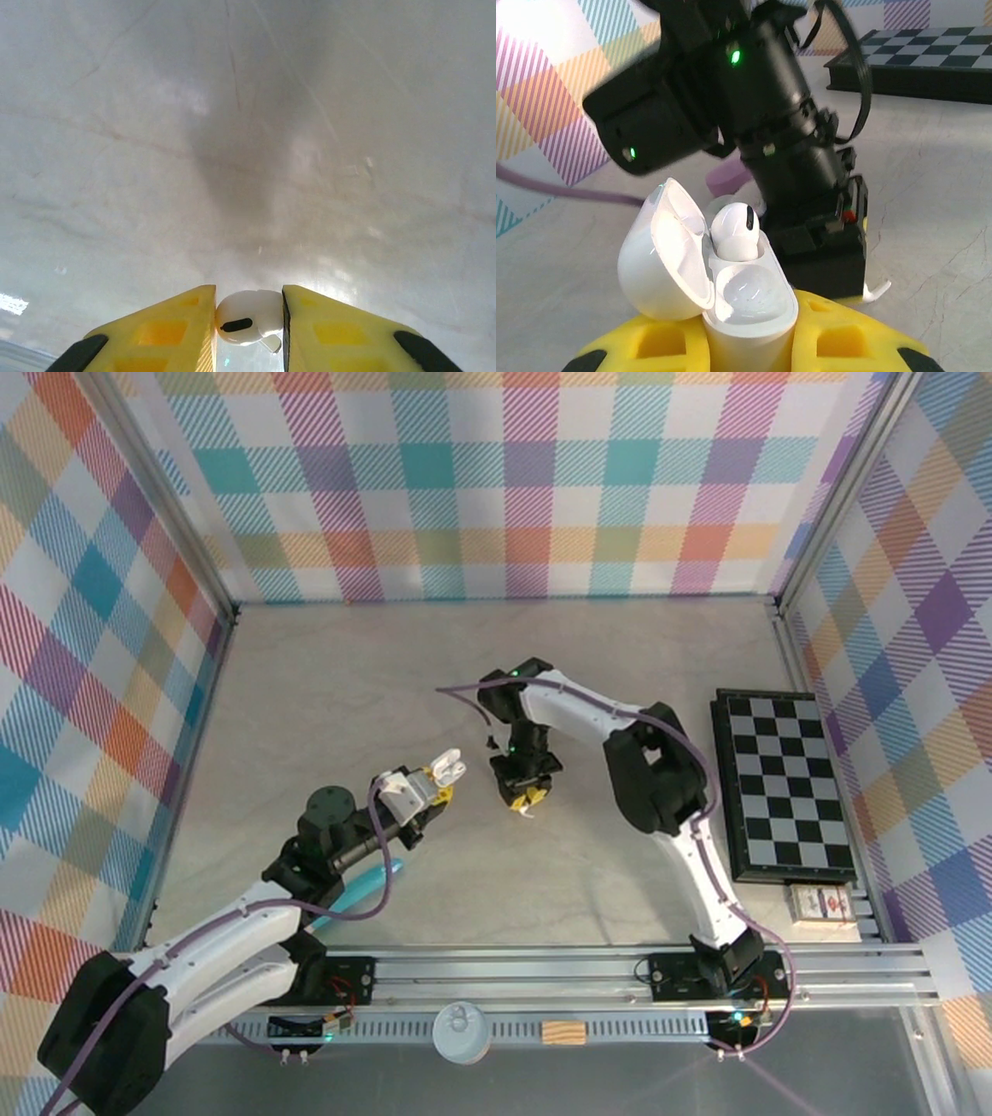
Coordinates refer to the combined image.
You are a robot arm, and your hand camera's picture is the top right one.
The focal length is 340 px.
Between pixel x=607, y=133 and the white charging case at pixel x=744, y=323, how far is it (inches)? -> It comes to 6.7 inches.
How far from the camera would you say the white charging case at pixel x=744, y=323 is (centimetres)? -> 6.8 centimetres or so.
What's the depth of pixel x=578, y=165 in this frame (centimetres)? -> It's 58.5 centimetres away.
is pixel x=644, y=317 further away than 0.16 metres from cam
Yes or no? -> No.
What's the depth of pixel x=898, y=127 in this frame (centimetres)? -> Estimated at 44.2 centimetres.
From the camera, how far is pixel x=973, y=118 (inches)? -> About 16.3 inches.
